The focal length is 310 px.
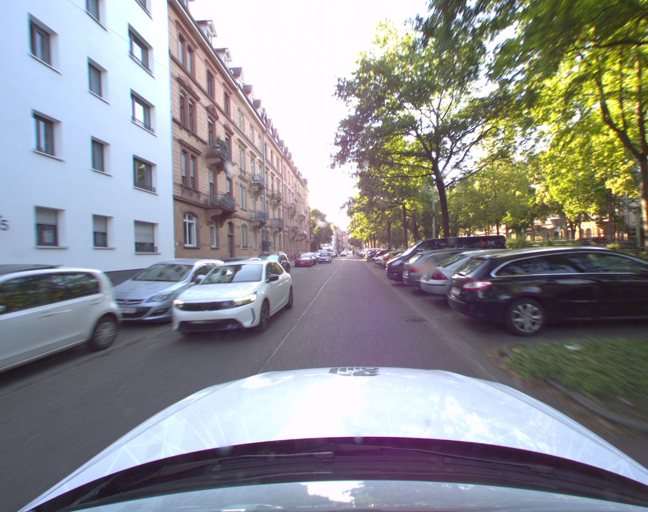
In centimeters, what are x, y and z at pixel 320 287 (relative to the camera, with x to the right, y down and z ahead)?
(-10, 135, 1346)

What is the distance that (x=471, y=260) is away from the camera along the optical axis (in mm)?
5907

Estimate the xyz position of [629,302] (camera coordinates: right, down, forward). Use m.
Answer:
(5.11, 0.77, 4.70)

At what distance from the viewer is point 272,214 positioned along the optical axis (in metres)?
40.7

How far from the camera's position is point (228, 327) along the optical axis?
5.83 meters

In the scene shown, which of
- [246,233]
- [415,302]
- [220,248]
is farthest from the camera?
[246,233]

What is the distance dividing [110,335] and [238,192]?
2382cm

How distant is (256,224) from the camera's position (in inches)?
1235

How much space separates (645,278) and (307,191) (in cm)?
7117

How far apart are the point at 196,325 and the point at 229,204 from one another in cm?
2135

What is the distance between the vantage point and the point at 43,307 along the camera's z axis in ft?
15.5

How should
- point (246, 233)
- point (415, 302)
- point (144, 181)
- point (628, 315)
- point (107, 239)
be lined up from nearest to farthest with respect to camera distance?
point (628, 315), point (415, 302), point (107, 239), point (144, 181), point (246, 233)

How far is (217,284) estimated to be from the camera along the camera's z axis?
21.9 feet

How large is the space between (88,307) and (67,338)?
57 centimetres

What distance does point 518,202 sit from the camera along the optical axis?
26868 millimetres

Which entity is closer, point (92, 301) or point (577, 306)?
point (577, 306)

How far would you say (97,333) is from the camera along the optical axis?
18.6 feet

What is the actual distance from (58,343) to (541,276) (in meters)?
7.73

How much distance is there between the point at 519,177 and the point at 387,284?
2418 centimetres

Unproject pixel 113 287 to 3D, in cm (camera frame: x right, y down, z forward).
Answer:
(-395, 58, 617)

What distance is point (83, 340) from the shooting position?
17.6ft

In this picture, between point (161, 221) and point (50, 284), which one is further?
point (161, 221)

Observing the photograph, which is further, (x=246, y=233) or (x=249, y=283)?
(x=246, y=233)
